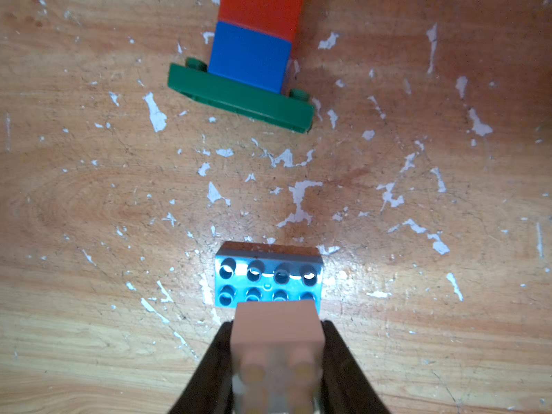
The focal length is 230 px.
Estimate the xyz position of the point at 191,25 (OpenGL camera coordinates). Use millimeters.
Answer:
(-45, 91, -123)

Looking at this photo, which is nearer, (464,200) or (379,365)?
(464,200)

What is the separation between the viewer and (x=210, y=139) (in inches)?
5.28

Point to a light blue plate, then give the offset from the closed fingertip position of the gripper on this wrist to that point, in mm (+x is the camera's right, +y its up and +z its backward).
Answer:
(268, 278), offset (-5, 10, -39)

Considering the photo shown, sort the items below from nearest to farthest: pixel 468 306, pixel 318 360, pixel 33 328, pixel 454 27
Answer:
pixel 318 360 → pixel 454 27 → pixel 468 306 → pixel 33 328

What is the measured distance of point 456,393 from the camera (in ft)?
0.52

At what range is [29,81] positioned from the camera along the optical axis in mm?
134

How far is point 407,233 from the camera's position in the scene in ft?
0.45

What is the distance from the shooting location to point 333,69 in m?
0.12

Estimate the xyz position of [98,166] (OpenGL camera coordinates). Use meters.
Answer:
(-0.108, 0.023, -0.142)

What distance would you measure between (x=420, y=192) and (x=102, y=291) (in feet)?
0.69

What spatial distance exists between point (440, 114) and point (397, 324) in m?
0.12

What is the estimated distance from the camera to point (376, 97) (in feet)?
0.41

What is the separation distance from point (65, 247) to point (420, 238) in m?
0.23

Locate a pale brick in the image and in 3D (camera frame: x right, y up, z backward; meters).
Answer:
(278, 333), at (0.001, -0.038, -0.076)

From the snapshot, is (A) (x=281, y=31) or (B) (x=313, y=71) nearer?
(A) (x=281, y=31)

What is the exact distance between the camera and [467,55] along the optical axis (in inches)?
4.61

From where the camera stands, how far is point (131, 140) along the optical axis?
0.450 ft

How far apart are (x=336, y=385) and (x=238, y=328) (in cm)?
3.3
